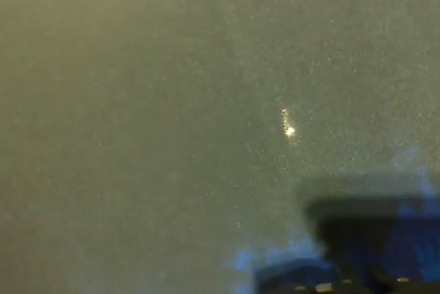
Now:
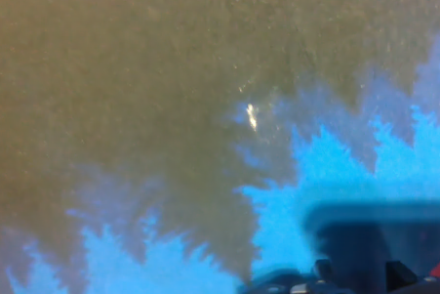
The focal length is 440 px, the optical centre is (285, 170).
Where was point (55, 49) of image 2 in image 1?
[91, 204]
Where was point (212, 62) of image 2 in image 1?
[219, 219]
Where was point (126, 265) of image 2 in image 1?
out of view
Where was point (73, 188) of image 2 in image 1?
out of view
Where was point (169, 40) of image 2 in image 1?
[185, 201]
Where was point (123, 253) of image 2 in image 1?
out of view
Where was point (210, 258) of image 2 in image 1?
out of view
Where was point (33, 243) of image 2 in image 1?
out of view
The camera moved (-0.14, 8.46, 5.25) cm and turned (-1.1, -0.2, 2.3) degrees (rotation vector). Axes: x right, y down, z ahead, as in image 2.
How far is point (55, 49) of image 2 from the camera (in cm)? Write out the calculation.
Match in image 1: (91, 204)
Lens distortion: small
With the camera's turn undone = (91, 204) rotated by (1.1, 0.2, -2.3) degrees = (94, 203)
Disparity in y = 203 − 49 = 154 px
Pixels from centre = 203 − 170 = 33 px
Depth = (focal length × move down − pixels from centre × move ahead) ÷ disparity = (440 × 8.46 − 33 × 5.25) ÷ 154 = (3722.4 − 173.25) ÷ 154 = 3549.15 ÷ 154 = 23.0 cm
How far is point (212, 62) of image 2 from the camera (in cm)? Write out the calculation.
Match in image 1: (219, 219)
Lens distortion: small
With the camera's turn undone = (219, 219) rotated by (1.1, 0.2, -2.3) degrees = (223, 213)
Disparity in y = 213 − 62 = 151 px
Pixels from centre = 213 − 170 = 43 px
Depth = (focal length × move down − pixels from centre × move ahead) ÷ disparity = (440 × 8.46 − 43 × 5.25) ÷ 151 = (3722.4 − 225.75) ÷ 151 = 3496.65 ÷ 151 = 23.2 cm
